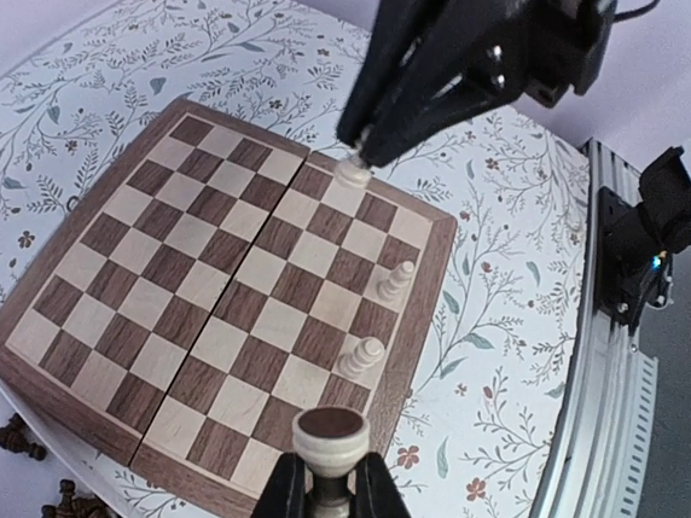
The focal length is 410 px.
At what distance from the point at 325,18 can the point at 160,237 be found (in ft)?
1.39

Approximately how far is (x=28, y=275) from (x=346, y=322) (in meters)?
0.24

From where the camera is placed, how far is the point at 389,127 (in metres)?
0.16

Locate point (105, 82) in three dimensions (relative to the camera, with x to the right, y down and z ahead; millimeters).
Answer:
(-263, -196, 373)

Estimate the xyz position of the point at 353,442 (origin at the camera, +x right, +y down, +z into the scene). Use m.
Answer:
(0.002, 0.038, 0.079)

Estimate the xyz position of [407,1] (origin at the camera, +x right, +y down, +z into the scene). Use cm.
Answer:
(2.4, -9.6, 13.3)

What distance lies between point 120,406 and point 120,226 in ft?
0.44

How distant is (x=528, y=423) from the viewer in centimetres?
30.5

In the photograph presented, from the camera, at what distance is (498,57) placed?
138mm

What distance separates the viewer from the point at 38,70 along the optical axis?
362mm

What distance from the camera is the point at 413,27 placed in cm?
13.9

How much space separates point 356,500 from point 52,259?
28.4 centimetres

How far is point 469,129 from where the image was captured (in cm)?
46.6

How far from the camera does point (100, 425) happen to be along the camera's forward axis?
8.19 inches

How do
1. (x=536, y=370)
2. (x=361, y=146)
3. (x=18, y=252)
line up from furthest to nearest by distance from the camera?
(x=536, y=370)
(x=18, y=252)
(x=361, y=146)

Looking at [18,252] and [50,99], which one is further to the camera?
[50,99]

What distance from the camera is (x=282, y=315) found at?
274 millimetres

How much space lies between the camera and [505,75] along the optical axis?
0.15 metres

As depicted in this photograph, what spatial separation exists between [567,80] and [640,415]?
0.37 metres

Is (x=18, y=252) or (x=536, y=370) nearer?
(x=18, y=252)

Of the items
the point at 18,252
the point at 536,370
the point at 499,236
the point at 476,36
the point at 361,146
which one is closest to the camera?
the point at 476,36

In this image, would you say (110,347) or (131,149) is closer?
(110,347)

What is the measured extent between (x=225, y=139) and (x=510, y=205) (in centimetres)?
29.7
